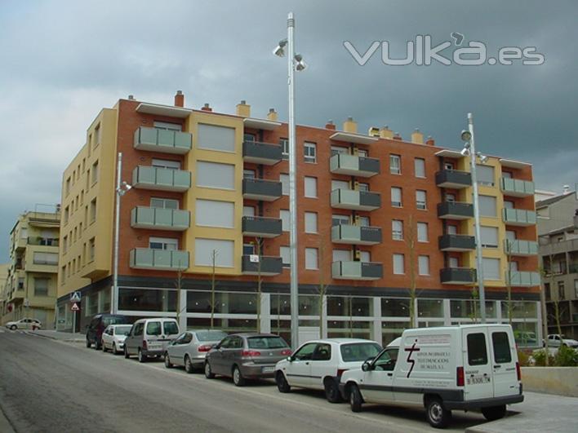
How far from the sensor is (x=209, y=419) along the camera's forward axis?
12179 mm

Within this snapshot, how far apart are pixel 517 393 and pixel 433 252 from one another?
39.5 metres

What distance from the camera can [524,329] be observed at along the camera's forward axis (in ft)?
167

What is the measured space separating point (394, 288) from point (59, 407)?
38.6 meters

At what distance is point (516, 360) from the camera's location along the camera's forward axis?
12846 mm

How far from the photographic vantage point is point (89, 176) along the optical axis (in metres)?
48.7

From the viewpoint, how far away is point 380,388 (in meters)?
13.7

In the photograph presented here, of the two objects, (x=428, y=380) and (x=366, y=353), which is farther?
(x=366, y=353)

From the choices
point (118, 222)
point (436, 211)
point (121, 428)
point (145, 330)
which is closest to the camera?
point (121, 428)

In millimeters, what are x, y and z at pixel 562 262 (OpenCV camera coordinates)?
(28003, 4757, 70517)

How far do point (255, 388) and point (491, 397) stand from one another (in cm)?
786

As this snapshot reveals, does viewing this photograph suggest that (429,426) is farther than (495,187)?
No

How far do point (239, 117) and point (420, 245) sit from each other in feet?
54.3

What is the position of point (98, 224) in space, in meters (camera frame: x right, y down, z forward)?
(-12.17, 0.52, 44.02)

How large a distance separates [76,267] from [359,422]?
4302 centimetres

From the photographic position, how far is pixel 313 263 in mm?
47407

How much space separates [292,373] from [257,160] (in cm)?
2992

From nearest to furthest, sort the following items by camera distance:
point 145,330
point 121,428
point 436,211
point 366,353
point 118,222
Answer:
point 121,428, point 366,353, point 145,330, point 118,222, point 436,211

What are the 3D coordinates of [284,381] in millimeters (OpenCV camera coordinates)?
(-115, 4211, 17609)

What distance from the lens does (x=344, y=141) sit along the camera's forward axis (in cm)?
5031

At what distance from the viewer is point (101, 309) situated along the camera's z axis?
44.1 metres

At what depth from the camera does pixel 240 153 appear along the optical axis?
45.5 metres
